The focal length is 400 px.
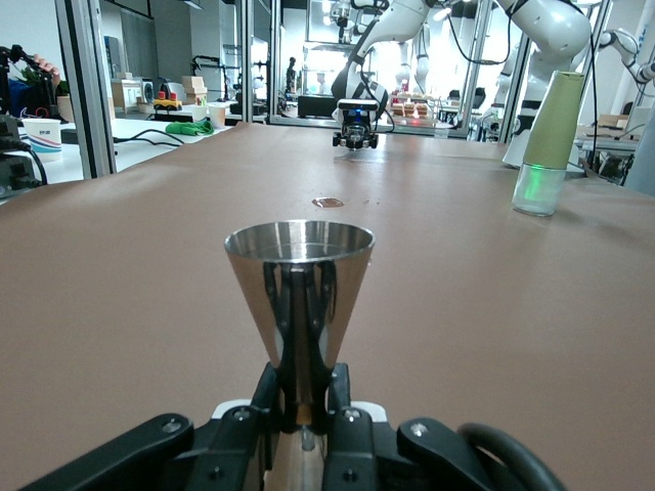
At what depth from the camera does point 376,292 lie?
1.281ft

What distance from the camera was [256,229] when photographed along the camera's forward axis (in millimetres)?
138

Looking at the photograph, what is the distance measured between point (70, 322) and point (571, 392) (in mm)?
375

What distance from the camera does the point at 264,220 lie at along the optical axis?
56.6 cm

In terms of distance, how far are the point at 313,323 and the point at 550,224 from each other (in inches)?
25.68

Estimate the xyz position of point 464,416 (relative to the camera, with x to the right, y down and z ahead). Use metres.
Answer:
(0.083, 0.104, 0.245)

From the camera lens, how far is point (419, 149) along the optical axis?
1393 mm

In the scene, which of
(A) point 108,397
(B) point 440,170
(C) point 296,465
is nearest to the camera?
(C) point 296,465

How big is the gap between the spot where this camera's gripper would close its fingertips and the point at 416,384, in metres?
0.13

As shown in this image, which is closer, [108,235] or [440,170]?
[108,235]

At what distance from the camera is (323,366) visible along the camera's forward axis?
12.4 cm

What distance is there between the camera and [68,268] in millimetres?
390

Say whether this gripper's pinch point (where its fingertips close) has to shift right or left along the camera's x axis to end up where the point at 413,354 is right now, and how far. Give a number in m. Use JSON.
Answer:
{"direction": "right", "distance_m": 0.074}

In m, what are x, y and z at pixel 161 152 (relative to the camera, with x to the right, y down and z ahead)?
(-0.446, -0.256, 1.039)

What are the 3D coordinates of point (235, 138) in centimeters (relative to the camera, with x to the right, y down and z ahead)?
(-31.7, -37.3, 132.5)

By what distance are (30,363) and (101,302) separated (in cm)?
8.1

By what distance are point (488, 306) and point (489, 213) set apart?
35.7 centimetres

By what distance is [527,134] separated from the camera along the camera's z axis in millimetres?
1110

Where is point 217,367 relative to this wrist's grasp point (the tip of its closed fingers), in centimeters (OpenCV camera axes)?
(-6.7, 1.9, 10.8)

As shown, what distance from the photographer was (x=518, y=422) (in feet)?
0.80

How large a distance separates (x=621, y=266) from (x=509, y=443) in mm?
516

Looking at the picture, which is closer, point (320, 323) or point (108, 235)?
point (320, 323)

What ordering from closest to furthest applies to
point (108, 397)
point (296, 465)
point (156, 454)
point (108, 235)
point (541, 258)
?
point (156, 454) < point (296, 465) < point (108, 397) < point (108, 235) < point (541, 258)

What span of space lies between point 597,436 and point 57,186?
2.469ft

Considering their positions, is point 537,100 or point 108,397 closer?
point 108,397

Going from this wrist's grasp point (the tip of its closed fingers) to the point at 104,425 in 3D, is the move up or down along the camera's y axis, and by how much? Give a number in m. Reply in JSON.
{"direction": "down", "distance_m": 0.036}

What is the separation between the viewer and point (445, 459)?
3.83 inches
